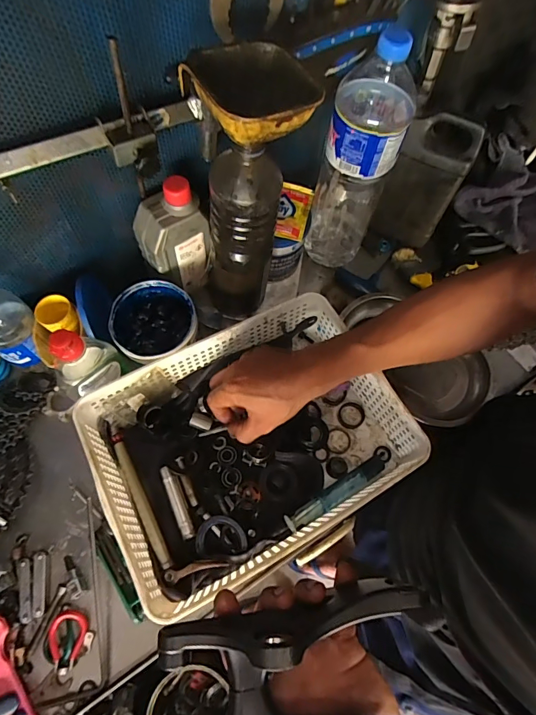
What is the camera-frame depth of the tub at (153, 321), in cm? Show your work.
Edge pixels: (108, 321), (198, 322)
Actual span across the line of sight ≈ 11.4 cm
Span in the image = √((198 - 108)² + (322 - 321)²) = 90 px
Focal length ≈ 400 px
Distance = focal length · actual span / span in the image = 400 · 11.4 / 90 = 50.7 cm
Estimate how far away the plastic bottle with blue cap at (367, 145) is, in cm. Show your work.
Edge pixels: (405, 29), (311, 260)
Actual span across the line of sight ≈ 32.2 cm
Span in the image = √((405 - 311)² + (260 - 29)²) = 249 px
Distance = focal length · actual span / span in the image = 400 · 32.2 / 249 = 51.7 cm
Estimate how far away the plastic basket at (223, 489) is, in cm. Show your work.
Edge pixels: (108, 525), (390, 383)
Actual span across the line of sight ≈ 37.4 cm
Span in the image = √((390 - 108)² + (525 - 383)²) = 316 px
Distance = focal length · actual span / span in the image = 400 · 37.4 / 316 = 47.3 cm
